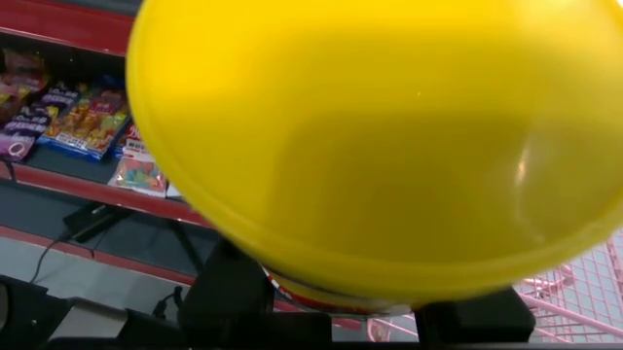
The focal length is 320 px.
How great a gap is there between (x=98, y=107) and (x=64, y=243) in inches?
21.33

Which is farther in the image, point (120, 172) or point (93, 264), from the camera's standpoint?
point (93, 264)

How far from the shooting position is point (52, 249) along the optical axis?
1068 mm

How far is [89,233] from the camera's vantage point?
102.3cm

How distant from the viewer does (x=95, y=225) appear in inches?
40.24

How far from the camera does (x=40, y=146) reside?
71.9cm

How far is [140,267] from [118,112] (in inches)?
21.24

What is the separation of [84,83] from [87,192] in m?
0.316

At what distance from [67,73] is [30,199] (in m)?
0.532

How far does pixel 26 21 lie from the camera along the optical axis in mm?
336

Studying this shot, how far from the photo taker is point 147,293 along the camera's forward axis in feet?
3.369

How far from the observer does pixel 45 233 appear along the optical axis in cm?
102.5

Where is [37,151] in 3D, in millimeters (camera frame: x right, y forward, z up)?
(-613, 713, 54)

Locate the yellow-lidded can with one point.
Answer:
(370,146)

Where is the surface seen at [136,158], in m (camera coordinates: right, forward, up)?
(-0.376, 0.689, 0.035)

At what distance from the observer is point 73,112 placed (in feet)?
2.443

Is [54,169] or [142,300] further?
[142,300]
